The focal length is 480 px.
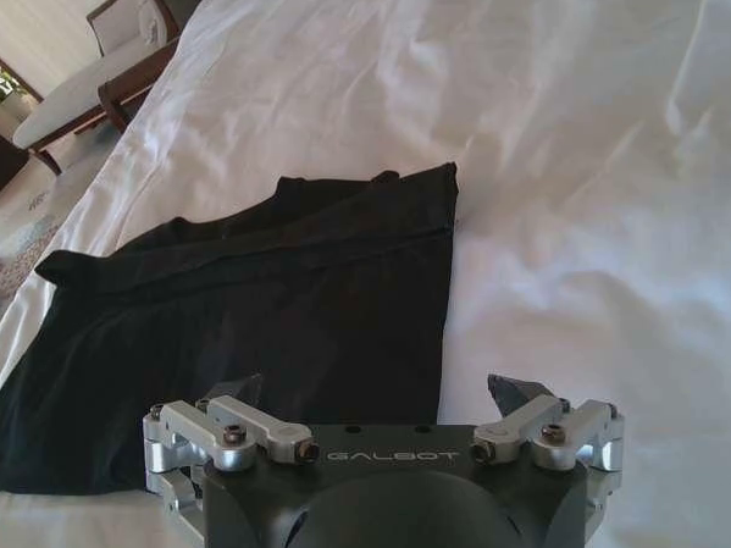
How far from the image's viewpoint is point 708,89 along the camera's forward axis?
0.339 meters

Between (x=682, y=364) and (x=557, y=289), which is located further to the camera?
(x=557, y=289)

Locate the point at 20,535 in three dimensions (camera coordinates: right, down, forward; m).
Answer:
(-0.283, 0.215, 0.380)

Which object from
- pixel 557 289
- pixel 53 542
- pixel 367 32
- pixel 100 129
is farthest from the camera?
pixel 100 129

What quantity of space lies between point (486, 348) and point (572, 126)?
0.666ft

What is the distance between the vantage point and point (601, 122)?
0.369 meters

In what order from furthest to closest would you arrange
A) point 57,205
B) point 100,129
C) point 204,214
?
1. point 100,129
2. point 57,205
3. point 204,214

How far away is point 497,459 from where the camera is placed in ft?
0.401

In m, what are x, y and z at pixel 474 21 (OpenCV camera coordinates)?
(0.123, -0.288, 0.543)

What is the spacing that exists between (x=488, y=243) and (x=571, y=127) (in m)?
0.128

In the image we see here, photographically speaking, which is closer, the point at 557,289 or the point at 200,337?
the point at 557,289

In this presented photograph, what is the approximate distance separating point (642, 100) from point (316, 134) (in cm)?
34.0

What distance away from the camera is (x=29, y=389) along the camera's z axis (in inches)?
18.04

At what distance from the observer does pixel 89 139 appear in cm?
376.3

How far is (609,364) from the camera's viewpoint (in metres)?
0.255

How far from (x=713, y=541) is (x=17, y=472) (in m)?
0.490

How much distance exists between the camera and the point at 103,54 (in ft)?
11.322

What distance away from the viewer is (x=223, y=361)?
37.7 centimetres

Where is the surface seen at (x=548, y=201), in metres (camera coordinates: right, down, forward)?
(0.125, -0.049, 0.330)

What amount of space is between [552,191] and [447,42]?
29.2 centimetres

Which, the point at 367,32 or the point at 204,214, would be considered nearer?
the point at 204,214

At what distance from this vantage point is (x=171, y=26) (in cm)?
267.0

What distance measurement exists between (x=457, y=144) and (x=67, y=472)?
444 millimetres
